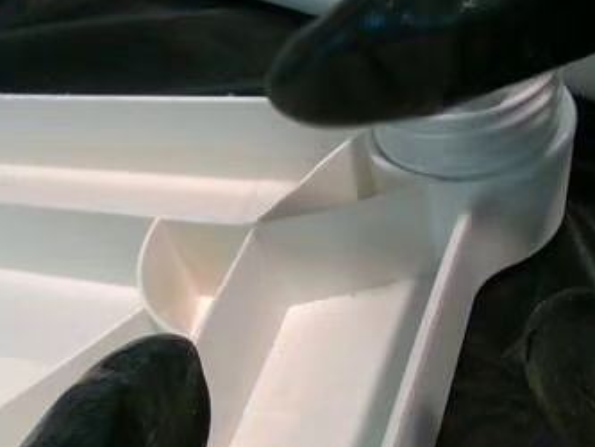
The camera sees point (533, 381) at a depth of 103 mm.
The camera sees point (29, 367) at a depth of 194 mm.
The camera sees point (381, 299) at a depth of 186 mm.
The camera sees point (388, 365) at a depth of 170 mm.
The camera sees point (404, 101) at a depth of 124 mm.
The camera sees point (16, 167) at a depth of 271 mm.
